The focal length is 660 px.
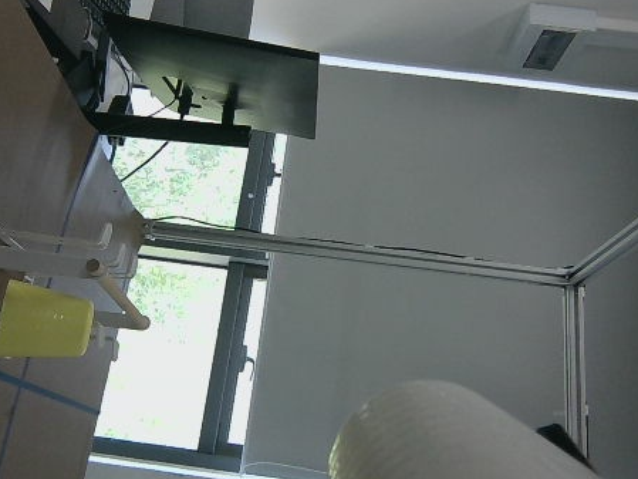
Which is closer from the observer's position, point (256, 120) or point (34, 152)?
point (34, 152)

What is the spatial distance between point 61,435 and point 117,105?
69.0 cm

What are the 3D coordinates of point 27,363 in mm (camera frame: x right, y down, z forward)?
(-403, 171, 900)

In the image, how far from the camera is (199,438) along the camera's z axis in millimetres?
2618

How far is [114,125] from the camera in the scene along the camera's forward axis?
1.172 meters

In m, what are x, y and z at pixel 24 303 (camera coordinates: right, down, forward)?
(-0.280, 0.061, 0.619)

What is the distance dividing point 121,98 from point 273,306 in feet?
4.392

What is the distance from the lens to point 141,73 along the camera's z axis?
112.8 centimetres

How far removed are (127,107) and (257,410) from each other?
1.451m

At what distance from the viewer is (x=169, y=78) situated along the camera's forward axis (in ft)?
3.730

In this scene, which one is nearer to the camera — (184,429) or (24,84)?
(24,84)

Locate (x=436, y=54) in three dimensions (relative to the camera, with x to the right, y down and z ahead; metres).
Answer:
(0.507, -0.797, 2.866)

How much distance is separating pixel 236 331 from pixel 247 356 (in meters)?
0.113

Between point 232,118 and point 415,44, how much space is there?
1815 millimetres

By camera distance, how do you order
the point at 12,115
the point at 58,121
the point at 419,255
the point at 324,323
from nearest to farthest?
the point at 12,115 → the point at 58,121 → the point at 419,255 → the point at 324,323

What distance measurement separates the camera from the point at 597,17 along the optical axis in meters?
2.515

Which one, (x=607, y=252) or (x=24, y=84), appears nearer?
(x=24, y=84)

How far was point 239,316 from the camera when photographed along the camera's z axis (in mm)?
2782

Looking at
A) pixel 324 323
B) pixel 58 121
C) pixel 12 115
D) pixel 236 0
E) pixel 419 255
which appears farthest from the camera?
pixel 324 323

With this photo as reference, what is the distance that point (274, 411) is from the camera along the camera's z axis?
2.503m

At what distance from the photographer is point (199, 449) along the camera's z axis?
259.9 cm

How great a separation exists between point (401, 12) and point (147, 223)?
1652 millimetres

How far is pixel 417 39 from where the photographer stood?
2.779 m
